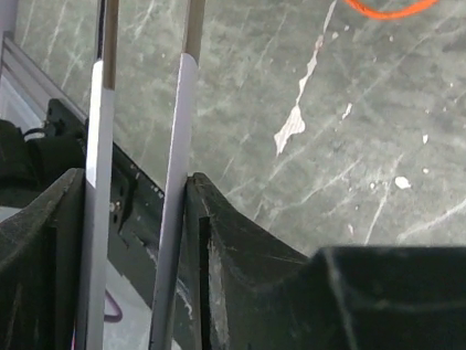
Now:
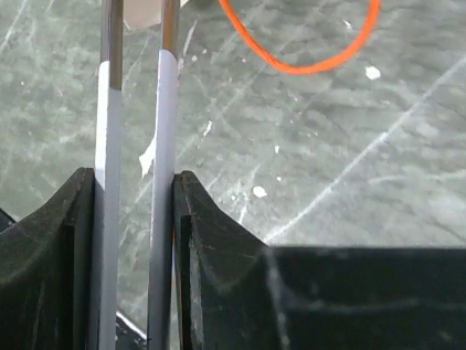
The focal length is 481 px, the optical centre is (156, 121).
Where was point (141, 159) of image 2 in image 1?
[276, 137]
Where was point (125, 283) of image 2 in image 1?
hidden
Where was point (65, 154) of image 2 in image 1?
[202, 126]
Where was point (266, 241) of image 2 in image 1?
[407, 235]
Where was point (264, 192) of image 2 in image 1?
[408, 184]
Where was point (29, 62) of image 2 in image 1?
[169, 35]
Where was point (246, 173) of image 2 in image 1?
[388, 162]
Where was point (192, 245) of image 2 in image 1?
on the gripper
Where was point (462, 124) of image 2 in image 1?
out of view
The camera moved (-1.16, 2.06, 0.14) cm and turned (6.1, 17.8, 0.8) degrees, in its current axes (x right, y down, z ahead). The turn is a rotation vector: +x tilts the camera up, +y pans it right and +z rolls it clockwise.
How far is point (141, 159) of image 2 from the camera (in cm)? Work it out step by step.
In image 1: (276, 137)
Lens distortion: small
With the camera's turn undone = (276, 137) rotated by (-6.1, -17.8, -0.8) degrees = (125, 187)
Shift in y = 187 - 159 = 28 px
Pixels from centre = 187 - 121 = 66 px
Depth = (focal length * move down - pixels from centre * move ahead) / shift = (481 * 2.06 - 66 * 0.14) / 28 = (990.86 - 9.24) / 28 = 981.62 / 28 = 35.1 cm
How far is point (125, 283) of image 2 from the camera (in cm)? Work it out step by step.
In image 1: hidden, so can't triangulate
Depth by eye ~ 35.7 cm
